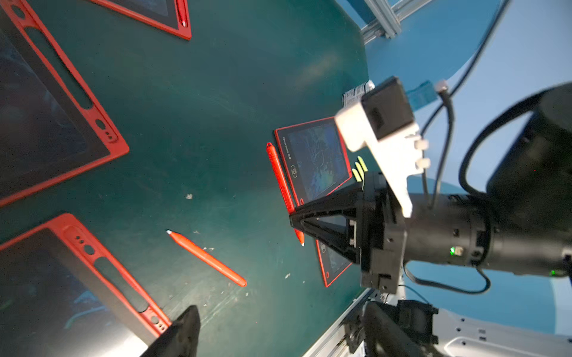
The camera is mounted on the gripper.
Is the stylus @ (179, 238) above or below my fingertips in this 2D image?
In the 2D image, the stylus @ (179, 238) is above the fingertips.
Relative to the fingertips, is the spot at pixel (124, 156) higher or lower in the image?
The spot at pixel (124, 156) is higher in the image.
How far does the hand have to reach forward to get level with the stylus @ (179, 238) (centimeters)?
10.6 cm forward.
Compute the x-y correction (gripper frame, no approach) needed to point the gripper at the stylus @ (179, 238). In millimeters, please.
Move 108 mm left and 46 mm down.
